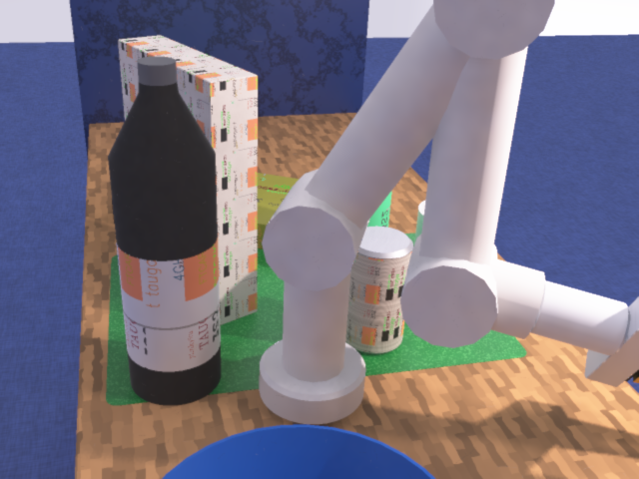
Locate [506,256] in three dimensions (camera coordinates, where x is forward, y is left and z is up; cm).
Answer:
(232.9, -61.5, -5.7)

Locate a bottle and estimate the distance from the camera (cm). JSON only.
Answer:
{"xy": [167, 241], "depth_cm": 58.3}

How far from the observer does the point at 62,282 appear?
2069 millimetres

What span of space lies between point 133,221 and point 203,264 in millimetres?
72

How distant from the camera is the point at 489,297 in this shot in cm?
55.5

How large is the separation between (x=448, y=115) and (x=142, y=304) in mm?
304

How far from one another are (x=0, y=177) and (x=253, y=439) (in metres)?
2.484

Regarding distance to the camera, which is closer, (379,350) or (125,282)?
(125,282)

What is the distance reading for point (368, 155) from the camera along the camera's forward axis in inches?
21.12

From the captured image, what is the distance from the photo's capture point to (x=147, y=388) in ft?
2.159

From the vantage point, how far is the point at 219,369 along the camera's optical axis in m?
0.689

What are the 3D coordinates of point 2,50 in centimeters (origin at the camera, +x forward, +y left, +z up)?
(447.8, 200.2, 119.5)

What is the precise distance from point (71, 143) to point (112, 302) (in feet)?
8.102

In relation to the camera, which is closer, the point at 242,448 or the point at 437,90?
the point at 437,90

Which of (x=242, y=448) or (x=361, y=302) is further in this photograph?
(x=361, y=302)

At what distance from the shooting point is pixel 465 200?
0.536m

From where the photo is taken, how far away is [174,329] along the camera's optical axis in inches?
24.54

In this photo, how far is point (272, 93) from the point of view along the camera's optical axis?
55.99 inches
